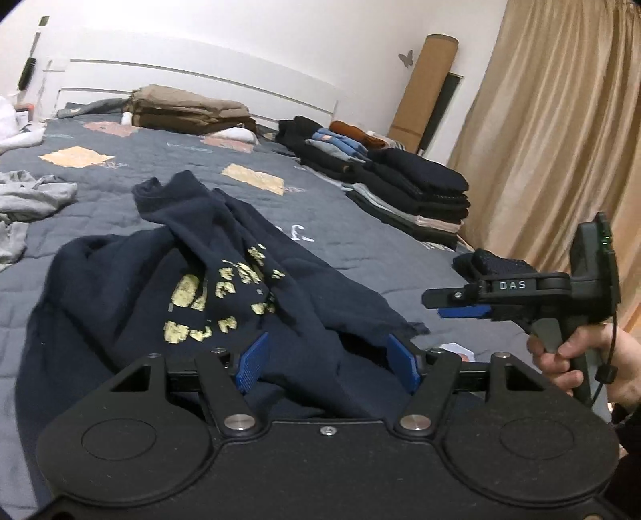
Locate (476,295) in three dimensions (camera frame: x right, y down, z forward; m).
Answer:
(0.122, 0.028, 0.222)

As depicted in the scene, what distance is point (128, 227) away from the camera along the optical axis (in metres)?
0.36

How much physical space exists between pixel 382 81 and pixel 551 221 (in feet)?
5.01

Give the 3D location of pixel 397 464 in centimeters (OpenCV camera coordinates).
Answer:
(1.4, 4.0, 4.8)

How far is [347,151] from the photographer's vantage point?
113.2 centimetres

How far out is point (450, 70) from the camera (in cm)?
172.5

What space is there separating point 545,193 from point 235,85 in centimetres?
181.3

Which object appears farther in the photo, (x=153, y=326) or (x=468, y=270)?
(x=468, y=270)

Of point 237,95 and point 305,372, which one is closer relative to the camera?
point 305,372

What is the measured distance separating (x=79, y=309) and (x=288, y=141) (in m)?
1.59

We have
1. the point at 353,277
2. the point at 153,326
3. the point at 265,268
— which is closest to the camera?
the point at 153,326

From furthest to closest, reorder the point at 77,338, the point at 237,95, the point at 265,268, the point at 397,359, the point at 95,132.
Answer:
the point at 237,95, the point at 95,132, the point at 265,268, the point at 77,338, the point at 397,359

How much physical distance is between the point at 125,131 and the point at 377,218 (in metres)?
1.03

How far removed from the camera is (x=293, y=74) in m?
1.57

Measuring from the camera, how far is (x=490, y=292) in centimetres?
21.5

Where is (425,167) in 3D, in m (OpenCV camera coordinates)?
(0.292, -0.285, 0.830)

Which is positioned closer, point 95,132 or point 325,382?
point 325,382

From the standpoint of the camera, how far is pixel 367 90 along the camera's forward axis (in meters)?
1.89

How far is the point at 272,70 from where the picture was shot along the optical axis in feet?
4.89

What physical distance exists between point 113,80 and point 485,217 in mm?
2229

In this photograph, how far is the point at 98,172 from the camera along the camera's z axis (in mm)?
494

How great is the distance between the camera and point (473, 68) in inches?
61.70

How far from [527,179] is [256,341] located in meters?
1.71
